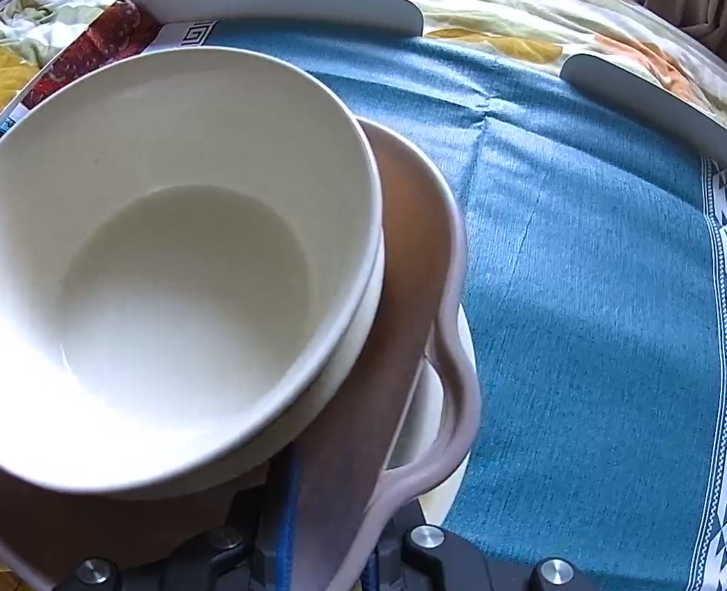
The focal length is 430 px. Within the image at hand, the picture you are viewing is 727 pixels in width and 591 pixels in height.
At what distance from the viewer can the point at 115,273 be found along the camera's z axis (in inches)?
4.90

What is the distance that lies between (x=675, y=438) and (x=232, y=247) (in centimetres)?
19.5

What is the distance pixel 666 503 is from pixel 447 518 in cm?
10.0

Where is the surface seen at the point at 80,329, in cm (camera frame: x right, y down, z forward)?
(-8.9, 0.8, 11.3)

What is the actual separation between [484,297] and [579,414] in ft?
0.200

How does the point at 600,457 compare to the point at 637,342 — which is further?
the point at 637,342

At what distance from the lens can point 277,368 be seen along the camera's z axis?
4.52 inches

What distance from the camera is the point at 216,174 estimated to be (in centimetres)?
13.7

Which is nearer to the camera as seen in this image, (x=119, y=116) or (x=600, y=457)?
(x=119, y=116)

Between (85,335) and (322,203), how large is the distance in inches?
3.29

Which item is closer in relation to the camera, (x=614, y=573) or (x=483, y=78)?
(x=614, y=573)

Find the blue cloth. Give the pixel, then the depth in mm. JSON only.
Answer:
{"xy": [597, 290], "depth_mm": 173}

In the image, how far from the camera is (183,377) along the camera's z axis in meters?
0.115

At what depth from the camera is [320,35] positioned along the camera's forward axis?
0.797 feet

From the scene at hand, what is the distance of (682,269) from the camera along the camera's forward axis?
179mm

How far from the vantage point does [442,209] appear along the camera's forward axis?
0.111 metres

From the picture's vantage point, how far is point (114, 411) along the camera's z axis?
0.104 meters

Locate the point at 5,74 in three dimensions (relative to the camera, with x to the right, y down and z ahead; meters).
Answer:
(-0.556, -0.390, 0.440)
